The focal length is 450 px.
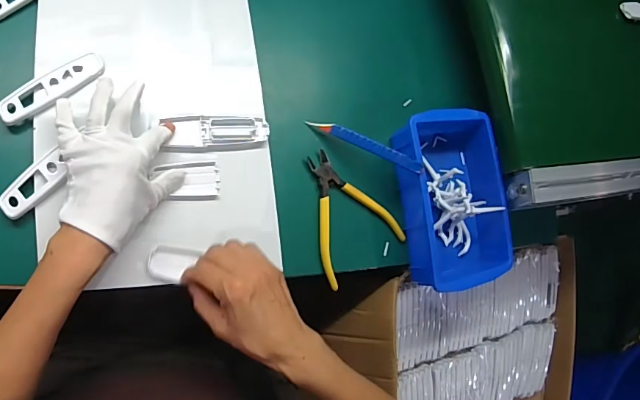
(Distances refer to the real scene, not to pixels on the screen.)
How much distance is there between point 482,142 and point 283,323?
361 mm

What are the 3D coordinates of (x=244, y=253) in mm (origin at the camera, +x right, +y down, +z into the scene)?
(-68, 49, 409)

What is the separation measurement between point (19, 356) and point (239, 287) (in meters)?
0.194

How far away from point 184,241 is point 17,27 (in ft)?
0.993

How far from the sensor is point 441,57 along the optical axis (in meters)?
0.614

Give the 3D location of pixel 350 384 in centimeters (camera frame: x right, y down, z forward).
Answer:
(3.5, 16.7, 39.0)

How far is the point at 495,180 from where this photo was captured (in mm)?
553

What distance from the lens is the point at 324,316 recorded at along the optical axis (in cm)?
61.9

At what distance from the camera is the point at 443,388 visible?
60.8 centimetres

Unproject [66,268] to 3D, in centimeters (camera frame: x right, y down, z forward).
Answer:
(-20.2, 6.0, 32.2)

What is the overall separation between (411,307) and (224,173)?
31.2cm

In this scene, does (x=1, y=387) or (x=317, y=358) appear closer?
(x=1, y=387)

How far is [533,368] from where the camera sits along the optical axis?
2.292ft

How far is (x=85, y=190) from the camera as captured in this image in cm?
34.5

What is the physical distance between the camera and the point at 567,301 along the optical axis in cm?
73.3

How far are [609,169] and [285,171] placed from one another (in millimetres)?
453

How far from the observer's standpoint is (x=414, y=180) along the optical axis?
50.8 cm

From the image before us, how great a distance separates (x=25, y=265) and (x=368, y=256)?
373 millimetres

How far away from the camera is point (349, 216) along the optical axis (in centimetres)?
51.6
